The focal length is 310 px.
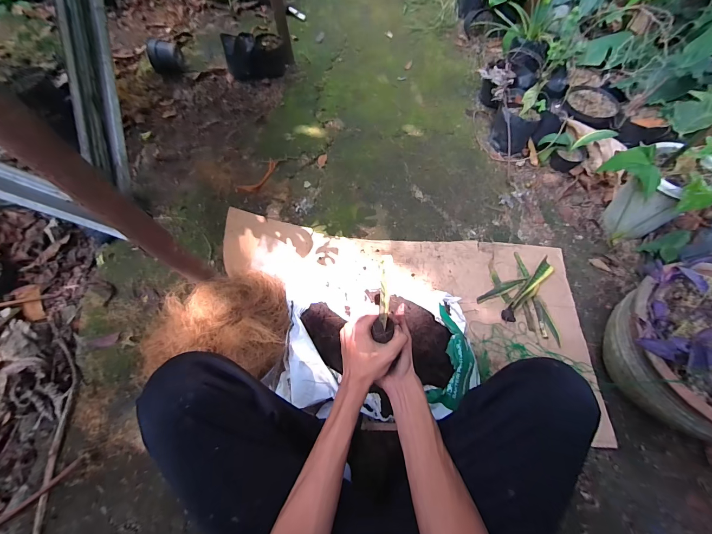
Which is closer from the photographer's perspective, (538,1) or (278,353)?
(278,353)

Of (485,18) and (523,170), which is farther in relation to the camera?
(485,18)

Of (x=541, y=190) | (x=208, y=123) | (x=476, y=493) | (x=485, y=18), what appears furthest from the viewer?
(x=485, y=18)

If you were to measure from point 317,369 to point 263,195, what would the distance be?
0.616m

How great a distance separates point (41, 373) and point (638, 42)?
1.988 meters

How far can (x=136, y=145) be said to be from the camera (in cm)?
111.9

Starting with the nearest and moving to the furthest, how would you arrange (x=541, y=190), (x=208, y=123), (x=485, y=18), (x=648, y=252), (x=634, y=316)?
1. (x=634, y=316)
2. (x=648, y=252)
3. (x=541, y=190)
4. (x=208, y=123)
5. (x=485, y=18)

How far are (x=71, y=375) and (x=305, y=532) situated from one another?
76.5cm

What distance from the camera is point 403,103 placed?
1.255 m

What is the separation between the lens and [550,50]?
1.098m

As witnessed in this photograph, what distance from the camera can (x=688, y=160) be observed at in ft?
2.499

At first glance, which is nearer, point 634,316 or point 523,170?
point 634,316

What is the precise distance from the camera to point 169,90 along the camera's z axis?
1.258 m

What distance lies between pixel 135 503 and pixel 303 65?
1570 mm

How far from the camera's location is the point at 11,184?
0.433 m

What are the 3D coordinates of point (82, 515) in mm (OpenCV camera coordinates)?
(-551, 501, 622)

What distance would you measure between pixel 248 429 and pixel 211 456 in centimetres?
4.5

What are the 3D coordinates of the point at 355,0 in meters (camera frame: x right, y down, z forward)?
(-0.004, -1.410, 1.636)

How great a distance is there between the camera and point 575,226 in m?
0.958

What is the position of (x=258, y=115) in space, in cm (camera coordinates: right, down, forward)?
(-38.0, -58.9, 120.2)

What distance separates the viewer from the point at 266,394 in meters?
0.414

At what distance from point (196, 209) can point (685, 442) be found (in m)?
1.353

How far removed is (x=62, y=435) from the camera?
69.5 cm
